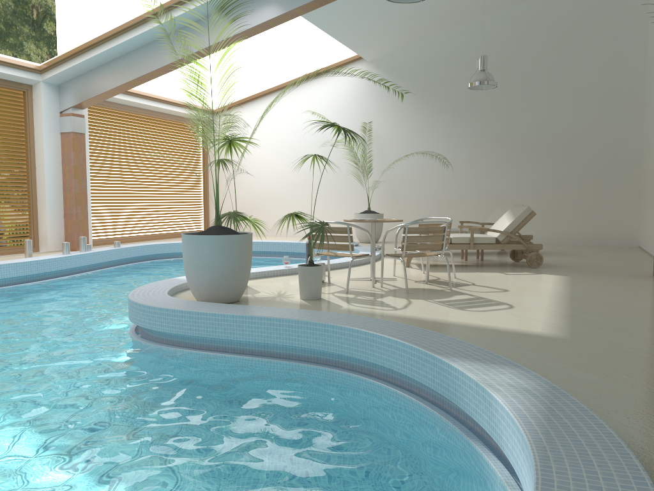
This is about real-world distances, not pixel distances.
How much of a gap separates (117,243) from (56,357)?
6.34m

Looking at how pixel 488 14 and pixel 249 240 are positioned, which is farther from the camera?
pixel 488 14

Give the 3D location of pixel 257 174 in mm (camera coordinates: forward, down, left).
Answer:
(14589, -1818, 1801)

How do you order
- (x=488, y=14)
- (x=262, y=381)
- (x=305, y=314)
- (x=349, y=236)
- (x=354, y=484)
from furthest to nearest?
1. (x=488, y=14)
2. (x=349, y=236)
3. (x=305, y=314)
4. (x=262, y=381)
5. (x=354, y=484)

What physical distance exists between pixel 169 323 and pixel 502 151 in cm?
946

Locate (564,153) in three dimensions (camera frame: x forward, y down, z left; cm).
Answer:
(1168, -189, -491)

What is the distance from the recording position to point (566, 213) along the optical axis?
11.8 meters

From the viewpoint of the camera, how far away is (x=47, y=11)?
67.4ft

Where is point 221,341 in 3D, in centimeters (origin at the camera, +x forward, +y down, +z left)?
(456, 77, 85)

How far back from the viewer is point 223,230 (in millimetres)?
5228

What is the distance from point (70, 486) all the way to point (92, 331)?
3051mm

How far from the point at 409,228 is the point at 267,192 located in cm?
906

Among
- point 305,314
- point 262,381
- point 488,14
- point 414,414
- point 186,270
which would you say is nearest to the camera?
point 414,414

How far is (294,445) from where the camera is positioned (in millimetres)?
2815

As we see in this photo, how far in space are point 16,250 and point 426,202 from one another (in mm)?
8339

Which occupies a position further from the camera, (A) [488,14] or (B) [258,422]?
(A) [488,14]

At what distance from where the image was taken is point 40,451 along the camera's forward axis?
9.04 feet

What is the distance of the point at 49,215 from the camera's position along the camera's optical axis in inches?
406

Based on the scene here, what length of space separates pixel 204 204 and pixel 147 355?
36.2 feet

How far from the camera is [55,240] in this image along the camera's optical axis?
34.3ft

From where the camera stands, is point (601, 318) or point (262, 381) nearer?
point (262, 381)

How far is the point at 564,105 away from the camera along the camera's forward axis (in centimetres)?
1162

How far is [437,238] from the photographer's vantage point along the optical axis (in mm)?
6004
